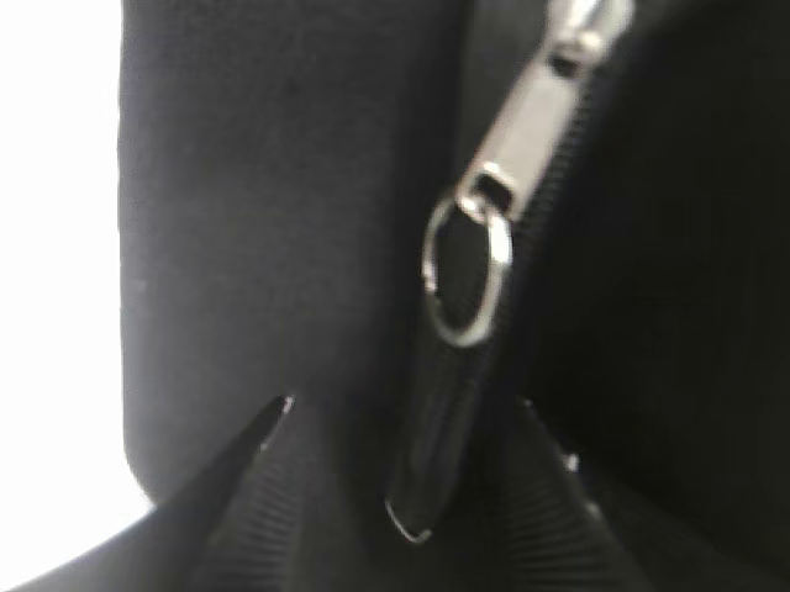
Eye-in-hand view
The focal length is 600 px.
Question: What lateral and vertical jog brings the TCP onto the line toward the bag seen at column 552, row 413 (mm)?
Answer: Right 26 millimetres / up 10 millimetres

